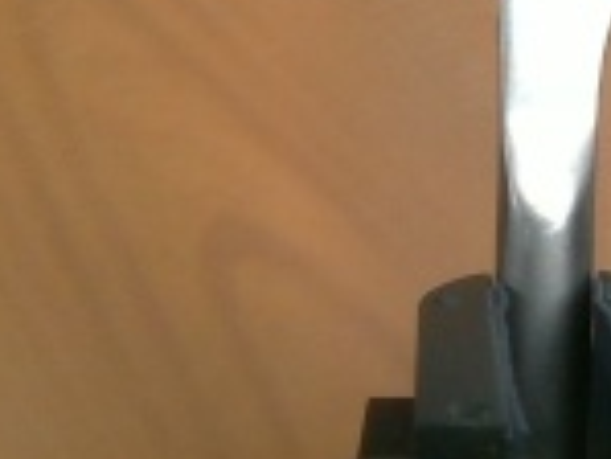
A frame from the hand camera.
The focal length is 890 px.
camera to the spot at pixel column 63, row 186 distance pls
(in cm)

21.0

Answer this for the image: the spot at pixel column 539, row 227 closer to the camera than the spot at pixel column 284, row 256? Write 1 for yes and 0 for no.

1

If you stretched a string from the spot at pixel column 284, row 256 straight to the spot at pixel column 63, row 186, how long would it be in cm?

5.5

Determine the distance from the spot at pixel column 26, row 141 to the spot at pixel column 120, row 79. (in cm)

2.5

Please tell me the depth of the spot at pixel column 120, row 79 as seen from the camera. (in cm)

21.5

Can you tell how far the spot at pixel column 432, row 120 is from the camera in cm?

18.9

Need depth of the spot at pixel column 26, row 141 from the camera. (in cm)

21.7

